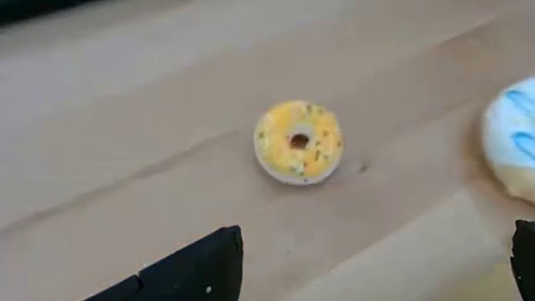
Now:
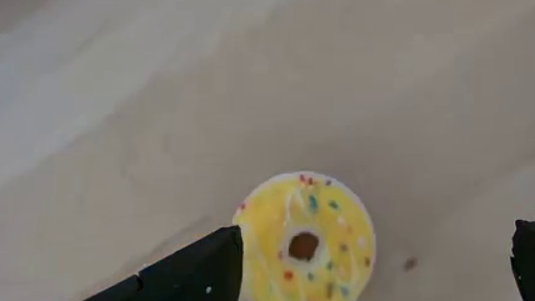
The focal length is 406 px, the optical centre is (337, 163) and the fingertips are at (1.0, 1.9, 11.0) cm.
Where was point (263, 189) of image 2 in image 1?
[280, 104]
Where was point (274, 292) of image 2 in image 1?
[283, 153]
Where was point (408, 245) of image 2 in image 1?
[362, 157]
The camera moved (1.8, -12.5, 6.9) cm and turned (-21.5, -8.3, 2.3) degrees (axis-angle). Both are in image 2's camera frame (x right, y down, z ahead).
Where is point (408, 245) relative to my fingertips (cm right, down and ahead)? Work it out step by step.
Match in image 1: (362, 157)
Lens distortion: small
Without the rotation = (362, 157) rotated by (21.5, 8.3, -2.3) degrees = (424, -8)
Disparity in y = -8 - 245 = -253 px
Pixels from centre = -8 - 163 = -171 px
Depth = (focal length * move down - pixels from centre * move ahead) / disparity = (406 * (-12.5) - (-171) * 6.9) / (-253) = (-5075 - (-1179.9)) / (-253) = -3895.1 / (-253) = 15.4 cm
Right of the camera = (x - centre x) * depth / focal length = (408 - 337) * 15.4 / 406 = 2.7 cm
Down from the camera = (y - centre y) * depth / focal length = (245 - 163) * 15.4 / 406 = 3.1 cm
From the fingertips = (right, down, depth) - fingertips = (2.7, 3.1, 15.4) - (1.0, 1.9, 11.0) = (1.7, 1.2, 4.4) cm
Is that point where the fingertips would close? no
